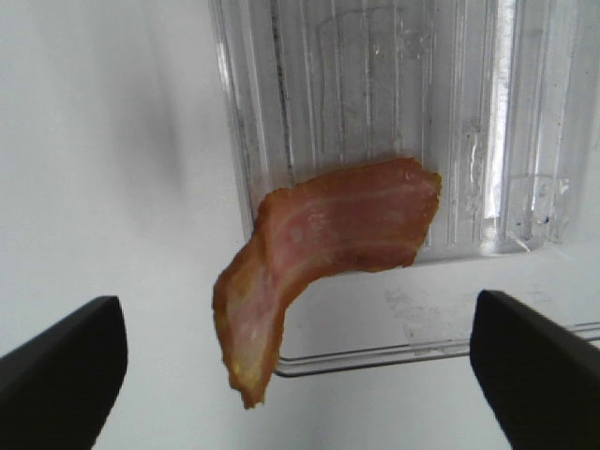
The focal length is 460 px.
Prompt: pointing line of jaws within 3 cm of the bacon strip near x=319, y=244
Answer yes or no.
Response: yes

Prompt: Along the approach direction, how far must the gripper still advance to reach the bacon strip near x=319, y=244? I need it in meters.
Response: Estimated 0.066 m.

